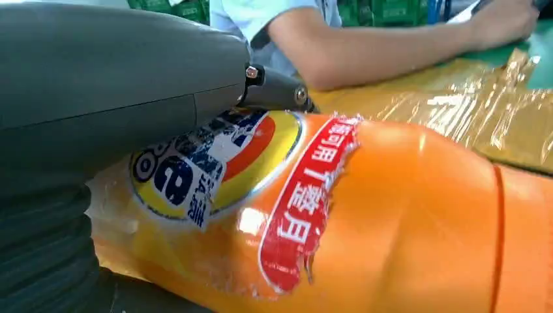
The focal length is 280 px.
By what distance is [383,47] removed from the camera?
35.4 centimetres
